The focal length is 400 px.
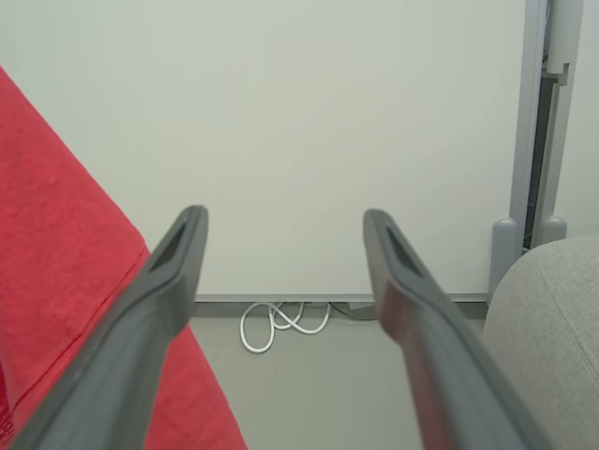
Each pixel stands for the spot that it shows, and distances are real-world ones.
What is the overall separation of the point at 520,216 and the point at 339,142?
1.140ft

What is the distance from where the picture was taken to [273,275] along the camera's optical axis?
83.9 centimetres

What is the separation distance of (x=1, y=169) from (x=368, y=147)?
611 mm

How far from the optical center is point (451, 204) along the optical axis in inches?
28.12

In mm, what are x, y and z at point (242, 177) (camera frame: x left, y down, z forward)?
(109, -90, 747)

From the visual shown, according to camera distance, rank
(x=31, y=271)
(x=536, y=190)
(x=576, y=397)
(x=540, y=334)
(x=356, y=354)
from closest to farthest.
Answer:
(x=31, y=271) → (x=576, y=397) → (x=540, y=334) → (x=536, y=190) → (x=356, y=354)

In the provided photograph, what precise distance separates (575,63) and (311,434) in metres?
0.707

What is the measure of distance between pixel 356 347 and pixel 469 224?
32.7 centimetres

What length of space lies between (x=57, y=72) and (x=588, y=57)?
89.5 cm

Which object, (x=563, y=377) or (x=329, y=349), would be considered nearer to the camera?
(x=563, y=377)

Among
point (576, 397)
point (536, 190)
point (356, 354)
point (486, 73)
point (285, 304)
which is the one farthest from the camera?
point (285, 304)

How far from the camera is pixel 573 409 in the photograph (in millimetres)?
299

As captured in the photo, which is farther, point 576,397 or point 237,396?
point 237,396

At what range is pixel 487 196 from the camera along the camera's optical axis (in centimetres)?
69.8

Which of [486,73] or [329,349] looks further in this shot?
[329,349]

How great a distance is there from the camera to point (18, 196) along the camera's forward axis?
13.1 cm

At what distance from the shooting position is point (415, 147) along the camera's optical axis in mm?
676

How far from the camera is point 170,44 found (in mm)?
651

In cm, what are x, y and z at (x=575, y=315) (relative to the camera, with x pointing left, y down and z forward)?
(-24.2, 7.9, 35.3)

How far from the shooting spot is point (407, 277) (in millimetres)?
82

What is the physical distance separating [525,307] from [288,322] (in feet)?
1.864

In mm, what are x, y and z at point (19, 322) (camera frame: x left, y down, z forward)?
(94, 33, 131)

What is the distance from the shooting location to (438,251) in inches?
29.93
